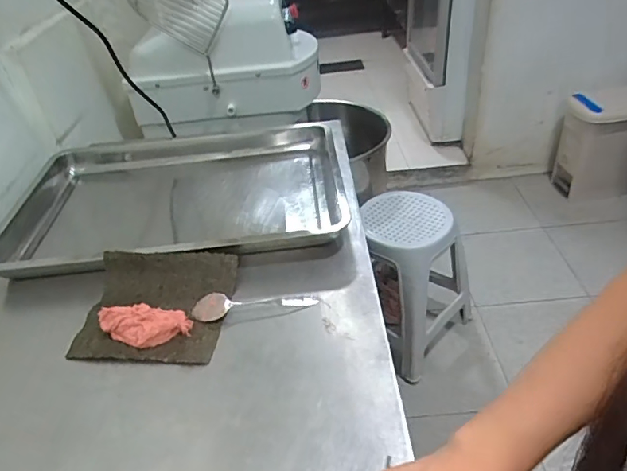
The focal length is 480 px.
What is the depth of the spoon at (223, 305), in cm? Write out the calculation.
Edges: (190, 315), (315, 296)
True span across the view ~ 17.6 cm
Span in the image = sqrt((315 - 190)**2 + (315 - 296)**2) = 126 px
Depth = focal length * true span / span in the image = 480 * 17.6 / 126 = 67.0 cm
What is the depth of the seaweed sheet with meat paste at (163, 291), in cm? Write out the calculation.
Edges: (67, 358), (238, 258)
True span across the view ~ 28.0 cm
Span in the image = sqrt((238 - 67)**2 + (358 - 258)**2) = 198 px
Depth = focal length * true span / span in the image = 480 * 28.0 / 198 = 67.9 cm
